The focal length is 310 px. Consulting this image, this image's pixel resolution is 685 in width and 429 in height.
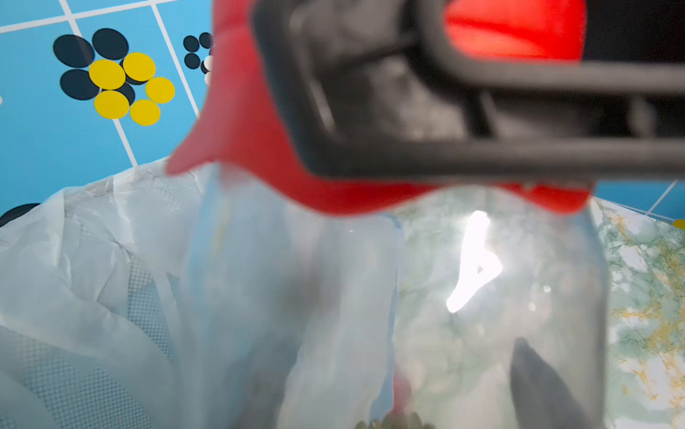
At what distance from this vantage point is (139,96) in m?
0.45

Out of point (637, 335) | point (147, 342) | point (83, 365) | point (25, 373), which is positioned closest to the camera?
point (25, 373)

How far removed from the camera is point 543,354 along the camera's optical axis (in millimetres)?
223

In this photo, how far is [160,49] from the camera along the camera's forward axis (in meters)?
0.43

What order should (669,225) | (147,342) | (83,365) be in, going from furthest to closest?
(669,225) → (147,342) → (83,365)

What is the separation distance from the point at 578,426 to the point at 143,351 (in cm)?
35.5

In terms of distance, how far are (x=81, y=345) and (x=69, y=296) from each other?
1.56 inches

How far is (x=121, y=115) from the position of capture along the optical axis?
0.45 metres

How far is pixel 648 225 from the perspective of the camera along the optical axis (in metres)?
0.49

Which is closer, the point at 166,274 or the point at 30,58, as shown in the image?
the point at 166,274

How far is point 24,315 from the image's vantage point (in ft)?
0.81

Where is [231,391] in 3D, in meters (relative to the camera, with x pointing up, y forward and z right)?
(-0.052, 0.111, -0.034)

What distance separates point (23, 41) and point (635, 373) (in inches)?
30.33

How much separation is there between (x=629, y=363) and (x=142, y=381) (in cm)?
53.7

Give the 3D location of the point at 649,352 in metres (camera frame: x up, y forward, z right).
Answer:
(-0.167, 0.357, 0.392)

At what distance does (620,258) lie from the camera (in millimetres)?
453

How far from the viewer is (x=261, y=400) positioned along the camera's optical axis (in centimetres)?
9.0

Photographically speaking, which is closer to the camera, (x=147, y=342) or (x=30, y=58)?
(x=147, y=342)

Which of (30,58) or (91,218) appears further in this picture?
(30,58)

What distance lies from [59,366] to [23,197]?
268 mm

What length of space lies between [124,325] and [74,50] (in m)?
0.30

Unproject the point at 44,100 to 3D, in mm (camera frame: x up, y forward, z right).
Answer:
(122, 401, -330)

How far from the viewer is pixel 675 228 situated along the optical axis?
47.6 cm
